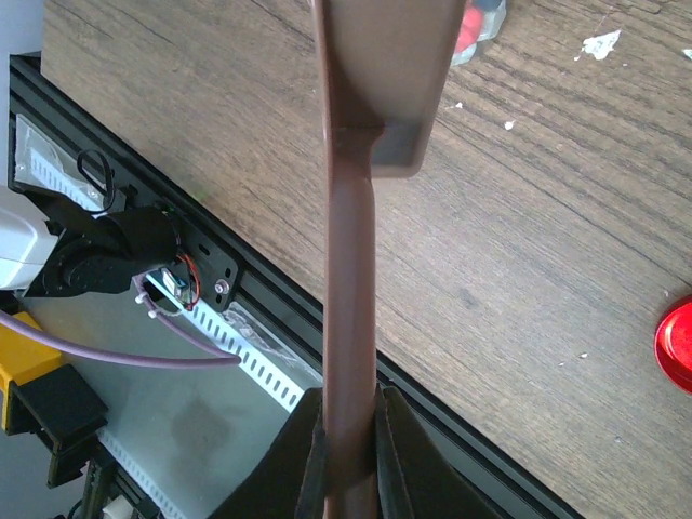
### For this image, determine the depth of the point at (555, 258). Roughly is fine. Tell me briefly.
In this image, the depth of the point at (555, 258) is roughly 27 cm.

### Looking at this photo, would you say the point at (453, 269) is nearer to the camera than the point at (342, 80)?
No.

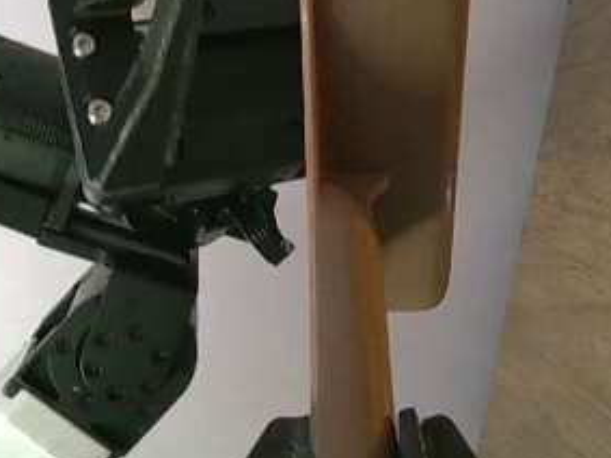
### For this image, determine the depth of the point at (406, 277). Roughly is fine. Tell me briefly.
In this image, the depth of the point at (406, 277) is roughly 14 cm.

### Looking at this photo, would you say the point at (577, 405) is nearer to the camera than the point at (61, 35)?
No.

